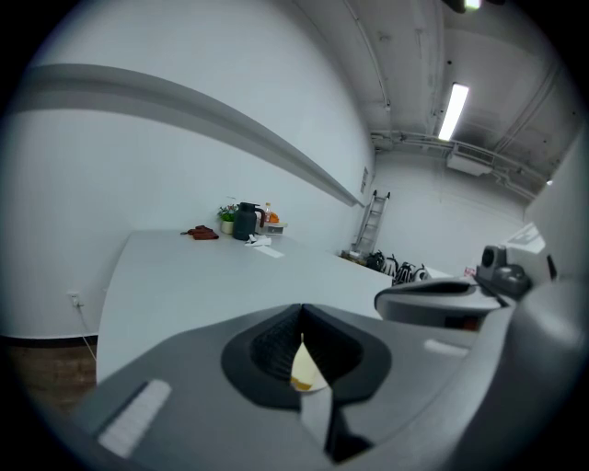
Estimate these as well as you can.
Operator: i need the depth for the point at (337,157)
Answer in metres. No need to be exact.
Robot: 1.5
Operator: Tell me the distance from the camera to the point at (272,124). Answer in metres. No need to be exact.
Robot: 0.8
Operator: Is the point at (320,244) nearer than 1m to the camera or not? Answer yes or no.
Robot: no
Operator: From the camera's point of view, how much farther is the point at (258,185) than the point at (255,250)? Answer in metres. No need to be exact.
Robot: 0.3
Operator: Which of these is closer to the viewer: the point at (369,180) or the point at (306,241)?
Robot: point at (306,241)
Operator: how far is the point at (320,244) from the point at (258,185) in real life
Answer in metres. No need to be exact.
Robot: 1.4
